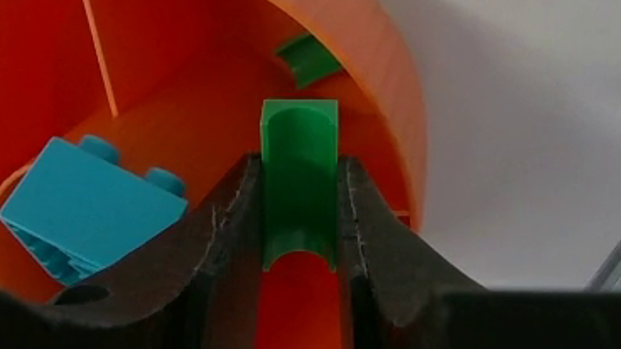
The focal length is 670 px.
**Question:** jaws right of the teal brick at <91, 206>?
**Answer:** yep

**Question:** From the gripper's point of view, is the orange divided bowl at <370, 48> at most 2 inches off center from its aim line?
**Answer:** yep

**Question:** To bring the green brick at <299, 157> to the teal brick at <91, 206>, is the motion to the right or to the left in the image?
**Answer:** left

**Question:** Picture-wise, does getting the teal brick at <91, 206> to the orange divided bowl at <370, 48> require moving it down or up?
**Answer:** up

